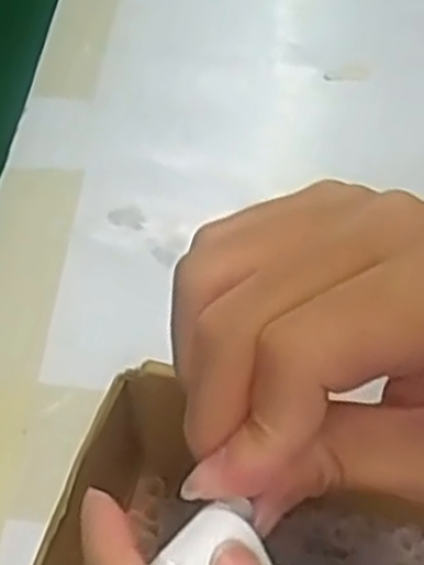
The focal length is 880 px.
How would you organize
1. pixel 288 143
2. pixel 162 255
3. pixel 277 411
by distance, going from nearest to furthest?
1. pixel 277 411
2. pixel 162 255
3. pixel 288 143

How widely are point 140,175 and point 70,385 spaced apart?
0.397 ft

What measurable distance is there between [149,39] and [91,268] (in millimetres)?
159

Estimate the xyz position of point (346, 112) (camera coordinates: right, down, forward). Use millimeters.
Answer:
(74, -94, 480)

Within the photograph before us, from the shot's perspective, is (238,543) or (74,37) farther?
(74,37)

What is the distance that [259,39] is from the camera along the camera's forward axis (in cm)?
50.0

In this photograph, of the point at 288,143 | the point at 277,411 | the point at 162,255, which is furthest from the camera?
the point at 288,143

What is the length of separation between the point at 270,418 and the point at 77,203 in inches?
9.79

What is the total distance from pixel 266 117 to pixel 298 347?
0.293 meters

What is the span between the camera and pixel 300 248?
22.2 centimetres

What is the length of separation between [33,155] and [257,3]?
0.172 m

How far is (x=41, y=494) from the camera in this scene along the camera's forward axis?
35.2 centimetres

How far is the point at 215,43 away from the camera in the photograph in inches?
19.72

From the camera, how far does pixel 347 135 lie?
47.9cm

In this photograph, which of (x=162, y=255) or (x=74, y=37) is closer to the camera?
(x=162, y=255)

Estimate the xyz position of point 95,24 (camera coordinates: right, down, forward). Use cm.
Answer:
(-6.7, -14.8, 48.8)

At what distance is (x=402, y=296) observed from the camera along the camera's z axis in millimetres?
199

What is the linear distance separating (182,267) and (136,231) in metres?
0.187

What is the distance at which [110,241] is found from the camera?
1.367 feet

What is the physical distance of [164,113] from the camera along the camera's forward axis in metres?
0.473

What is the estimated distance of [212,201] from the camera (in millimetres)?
435

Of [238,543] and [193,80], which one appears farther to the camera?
[193,80]

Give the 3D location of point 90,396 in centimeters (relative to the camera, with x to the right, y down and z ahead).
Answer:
(-5.0, 4.5, 37.3)
